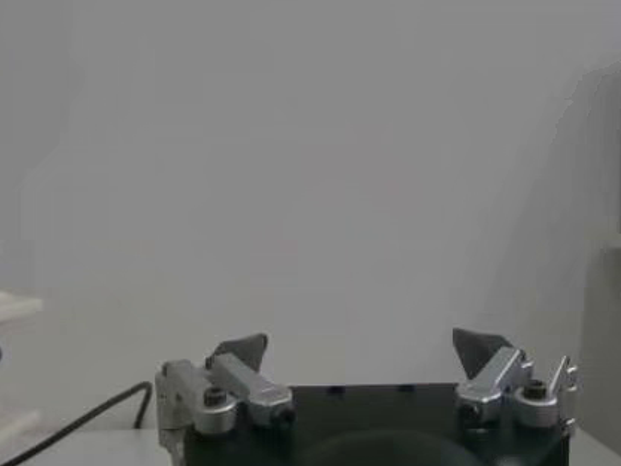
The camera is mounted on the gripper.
Input: The spot at (532, 291) is how far from the camera? (Unit: inches)
Output: 24.1 in.
Input: Calculate the distance from the spot at (615, 3) to the spot at (444, 265). (Unit: inches)
Output: 16.5 in.
Input: Does the spot at (283, 157) fall at a range of less than 60 in from the camera? Answer yes or no.
Output: Yes.
Input: What's the camera's distance to the spot at (166, 34)? (Unit: inches)
Output: 22.4 in.
Input: If I'm looking through this camera, how far away is the spot at (615, 3)? (Unit: inches)
Output: 24.4 in.
